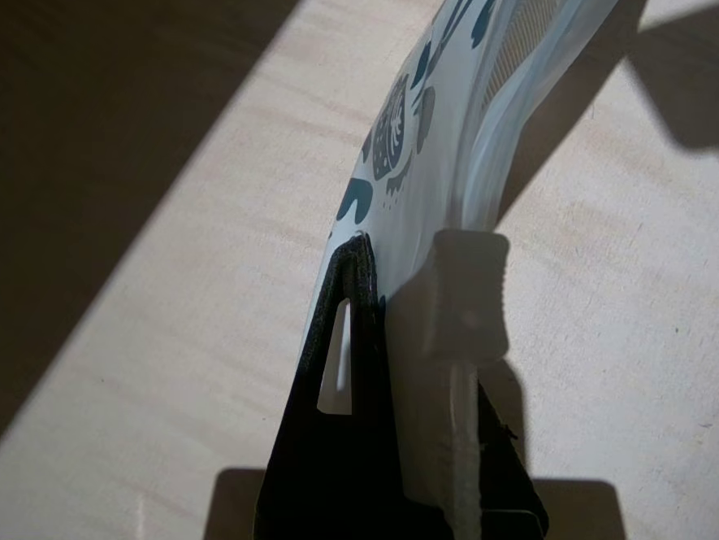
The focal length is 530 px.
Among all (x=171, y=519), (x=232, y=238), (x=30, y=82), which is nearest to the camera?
(x=171, y=519)

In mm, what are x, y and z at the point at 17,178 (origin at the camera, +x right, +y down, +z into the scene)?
(-132, -35, 196)

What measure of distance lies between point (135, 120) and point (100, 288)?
2.60 inches

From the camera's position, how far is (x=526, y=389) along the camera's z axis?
159 millimetres

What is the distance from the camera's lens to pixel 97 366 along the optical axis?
172mm

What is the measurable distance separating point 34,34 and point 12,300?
0.379 feet

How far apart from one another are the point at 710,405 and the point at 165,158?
0.193m

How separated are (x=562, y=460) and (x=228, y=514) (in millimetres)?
99

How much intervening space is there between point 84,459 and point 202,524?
0.045 meters

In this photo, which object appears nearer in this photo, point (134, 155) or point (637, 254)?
point (637, 254)

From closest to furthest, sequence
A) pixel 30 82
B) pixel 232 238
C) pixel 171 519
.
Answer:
pixel 171 519
pixel 232 238
pixel 30 82

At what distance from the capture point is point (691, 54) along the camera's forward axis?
0.602 feet

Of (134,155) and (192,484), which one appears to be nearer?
(192,484)

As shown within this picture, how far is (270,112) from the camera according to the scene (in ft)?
0.632

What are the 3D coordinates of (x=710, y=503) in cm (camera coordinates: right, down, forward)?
(9.7, 6.5, 15.0)

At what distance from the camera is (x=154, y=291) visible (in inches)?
7.01

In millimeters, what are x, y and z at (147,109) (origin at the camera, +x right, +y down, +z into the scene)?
(-82, -62, 198)

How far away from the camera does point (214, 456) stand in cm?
16.1

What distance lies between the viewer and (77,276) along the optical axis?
18.2 centimetres

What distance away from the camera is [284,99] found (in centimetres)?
19.4

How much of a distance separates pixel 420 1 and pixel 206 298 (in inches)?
5.33

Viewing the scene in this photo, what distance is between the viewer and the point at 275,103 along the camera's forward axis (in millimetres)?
193

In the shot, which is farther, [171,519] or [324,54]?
[324,54]
